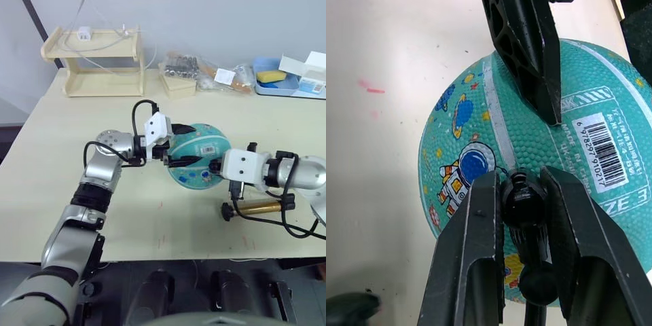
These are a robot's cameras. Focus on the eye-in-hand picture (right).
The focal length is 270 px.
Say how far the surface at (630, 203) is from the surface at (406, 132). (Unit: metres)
0.166 metres
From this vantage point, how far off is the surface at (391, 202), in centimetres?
19.0 centimetres
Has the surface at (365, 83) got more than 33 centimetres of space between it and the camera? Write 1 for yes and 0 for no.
0
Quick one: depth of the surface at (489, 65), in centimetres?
12.5 centimetres
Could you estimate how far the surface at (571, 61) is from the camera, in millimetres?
117 millimetres
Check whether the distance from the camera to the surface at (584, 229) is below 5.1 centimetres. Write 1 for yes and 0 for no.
0
